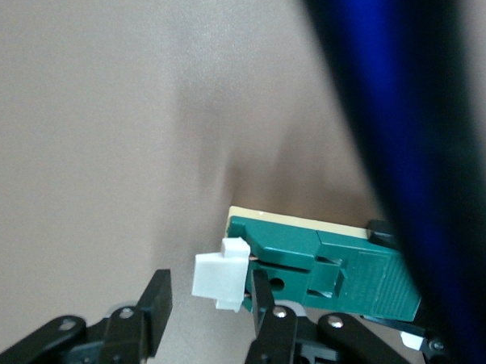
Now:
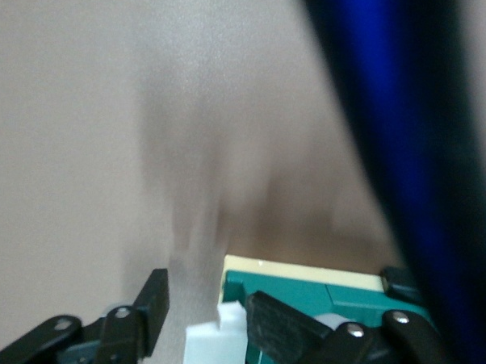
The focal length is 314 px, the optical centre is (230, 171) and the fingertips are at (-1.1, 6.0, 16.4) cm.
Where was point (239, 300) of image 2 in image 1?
[241, 237]
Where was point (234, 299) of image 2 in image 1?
[237, 236]
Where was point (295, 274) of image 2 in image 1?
[292, 222]
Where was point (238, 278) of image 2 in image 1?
[241, 222]
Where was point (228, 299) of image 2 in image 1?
[232, 235]
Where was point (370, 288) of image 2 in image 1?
[356, 236]
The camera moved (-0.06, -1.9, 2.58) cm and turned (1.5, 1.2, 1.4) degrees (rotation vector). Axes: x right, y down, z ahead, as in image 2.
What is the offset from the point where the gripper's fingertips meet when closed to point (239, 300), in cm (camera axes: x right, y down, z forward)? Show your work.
Same point in image 1: (241, 237)
Lens distortion: small
Corrected for the turn = (241, 237) rotated by (-1.5, -1.2, -1.4) degrees = (236, 245)
Shift in y = 245 - 300 = -55 px
Pixels from centre = 245 - 171 = 74 px
Depth = (focal length × move down - pixels from centre × move ahead) / shift = (314 × (-1.9) - 74 × 2.58) / (-55) = (-596.6 - 190.92) / (-55) = -787.52 / (-55) = 14.3 cm
Right of the camera = (x - centre x) × depth / focal length = (239 - 230) × 14.3 / 314 = 0.4 cm
Down from the camera = (y - centre y) × depth / focal length = (300 - 171) × 14.3 / 314 = 5.9 cm
Offset = (right, down, depth) - fingertips = (0.4, 5.9, 14.3) - (-1.1, 6.0, 16.4) = (1.5, -0.1, -2.1) cm
Between the fingers? yes
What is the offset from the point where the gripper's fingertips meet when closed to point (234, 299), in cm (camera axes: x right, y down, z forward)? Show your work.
Same point in image 1: (237, 236)
Lens distortion: small
Corrected for the turn = (237, 236) rotated by (-1.5, -1.2, -1.4) degrees = (232, 244)
Shift in y = 244 - 299 = -55 px
Pixels from centre = 244 - 171 = 73 px
Depth = (focal length × move down - pixels from centre × move ahead) / shift = (314 × (-1.9) - 73 × 2.58) / (-55) = (-596.6 - 188.34) / (-55) = -784.94 / (-55) = 14.3 cm
Right of the camera = (x - centre x) × depth / focal length = (234 - 230) × 14.3 / 314 = 0.2 cm
Down from the camera = (y - centre y) × depth / focal length = (299 - 171) × 14.3 / 314 = 5.8 cm
Offset = (right, down, depth) - fingertips = (0.2, 5.8, 14.3) - (-1.1, 6.0, 16.4) = (1.3, -0.2, -2.1) cm
Between the fingers? yes
